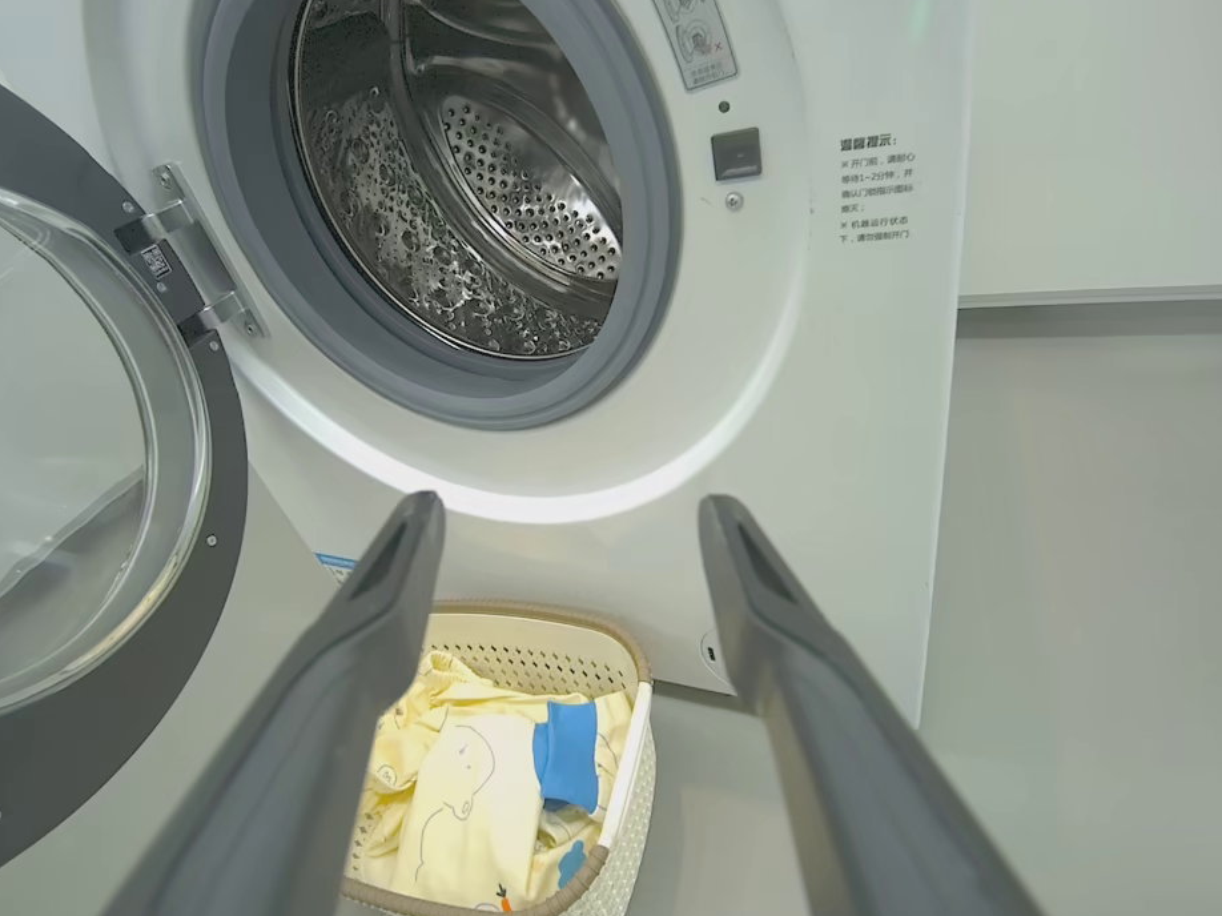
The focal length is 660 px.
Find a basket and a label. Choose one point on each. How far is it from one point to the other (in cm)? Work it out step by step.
Basket: pixel (549, 650), depth ≈ 52.3 cm
Label: pixel (880, 164), depth ≈ 25.5 cm
Difference in the image plane ≈ 30.0 cm
Depth difference = 52.3 - 25.5 = 26.8 cm
Straight-line distance = √(difference in the image plane² + depth difference²) = √(30.0² + 26.8²) = 40.2 cm
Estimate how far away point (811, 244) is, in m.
0.284
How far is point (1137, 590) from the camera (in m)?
0.531
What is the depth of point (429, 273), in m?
0.672
